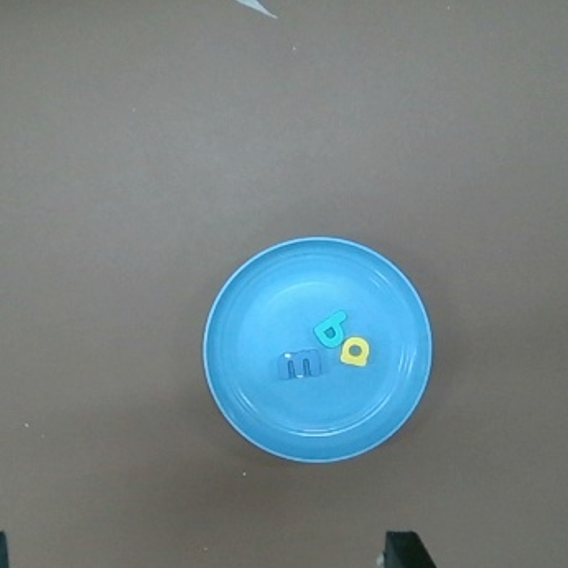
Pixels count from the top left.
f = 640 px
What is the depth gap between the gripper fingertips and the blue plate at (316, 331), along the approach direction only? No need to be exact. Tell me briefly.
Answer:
It's 40 cm.
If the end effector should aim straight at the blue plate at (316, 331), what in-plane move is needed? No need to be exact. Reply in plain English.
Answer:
8 cm to the right and 0 cm up, then it's aligned.
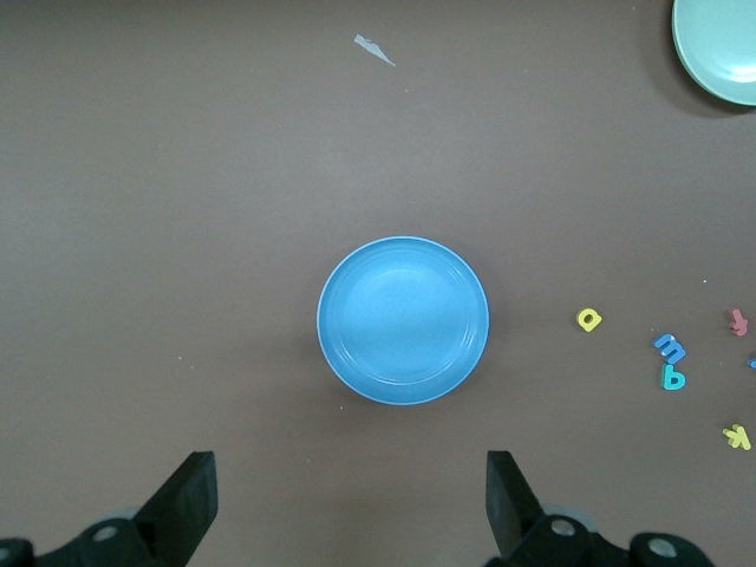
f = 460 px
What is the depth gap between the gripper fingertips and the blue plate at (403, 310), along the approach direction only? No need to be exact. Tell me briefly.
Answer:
It's 38 cm.
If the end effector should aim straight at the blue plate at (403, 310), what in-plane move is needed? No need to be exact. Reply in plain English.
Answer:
4 cm to the right and 0 cm up, then it's aligned.
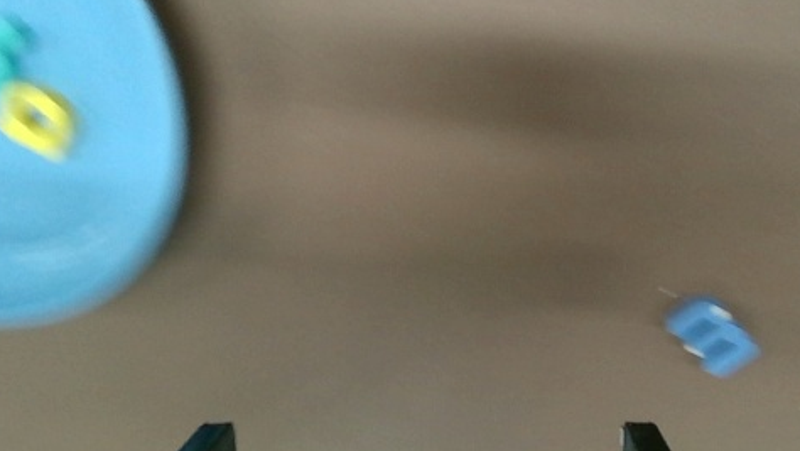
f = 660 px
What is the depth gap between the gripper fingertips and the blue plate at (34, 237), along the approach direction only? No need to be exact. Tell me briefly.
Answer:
It's 12 cm.
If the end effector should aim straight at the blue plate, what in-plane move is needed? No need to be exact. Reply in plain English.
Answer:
18 cm to the left and 3 cm up, then it's aligned.
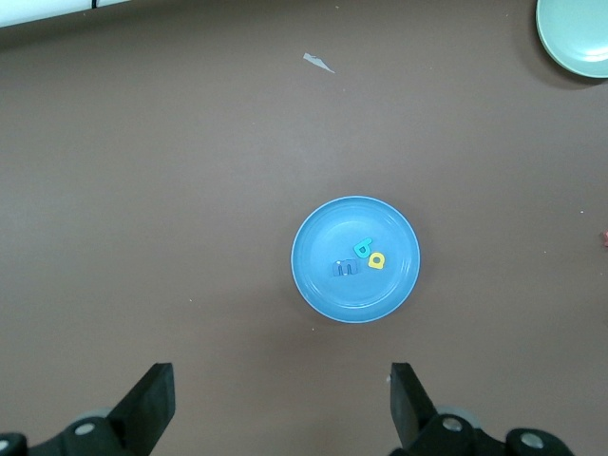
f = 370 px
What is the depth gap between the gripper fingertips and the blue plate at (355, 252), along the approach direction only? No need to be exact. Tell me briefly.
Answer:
It's 42 cm.
